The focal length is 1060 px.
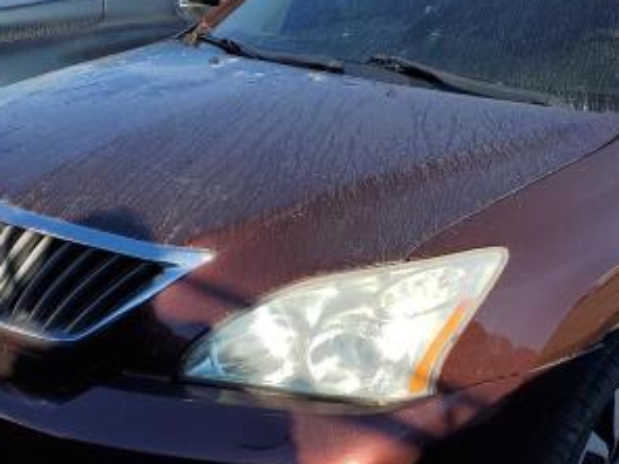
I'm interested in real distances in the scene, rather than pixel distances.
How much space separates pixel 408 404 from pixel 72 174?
0.89 m

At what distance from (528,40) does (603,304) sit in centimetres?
91

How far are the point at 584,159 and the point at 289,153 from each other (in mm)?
637

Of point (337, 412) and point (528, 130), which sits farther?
point (528, 130)

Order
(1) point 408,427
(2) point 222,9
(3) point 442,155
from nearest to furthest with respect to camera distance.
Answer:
(1) point 408,427 < (3) point 442,155 < (2) point 222,9

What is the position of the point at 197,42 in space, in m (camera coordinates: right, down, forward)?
(-0.34, -0.58, 3.39)

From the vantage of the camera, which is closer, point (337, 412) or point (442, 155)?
point (337, 412)

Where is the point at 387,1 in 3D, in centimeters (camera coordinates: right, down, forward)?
(23, -67, 312)

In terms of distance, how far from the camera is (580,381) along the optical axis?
2101mm

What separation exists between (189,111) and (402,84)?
1.81 feet

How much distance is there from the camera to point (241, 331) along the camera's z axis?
6.37 feet

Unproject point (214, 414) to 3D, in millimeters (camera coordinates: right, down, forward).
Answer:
(-168, 325, 1890)

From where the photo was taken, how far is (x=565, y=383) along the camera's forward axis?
6.82 ft

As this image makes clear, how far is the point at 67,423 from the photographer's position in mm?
1970

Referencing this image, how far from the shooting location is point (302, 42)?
3.14 metres

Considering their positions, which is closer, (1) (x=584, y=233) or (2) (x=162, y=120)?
(1) (x=584, y=233)

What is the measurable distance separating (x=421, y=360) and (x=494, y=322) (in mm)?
164

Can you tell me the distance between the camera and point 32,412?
2011 mm

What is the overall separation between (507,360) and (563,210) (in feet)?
1.18

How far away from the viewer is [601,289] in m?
2.12

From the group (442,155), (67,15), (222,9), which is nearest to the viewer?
(442,155)

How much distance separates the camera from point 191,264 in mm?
1998

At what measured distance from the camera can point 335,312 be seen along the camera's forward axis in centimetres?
193
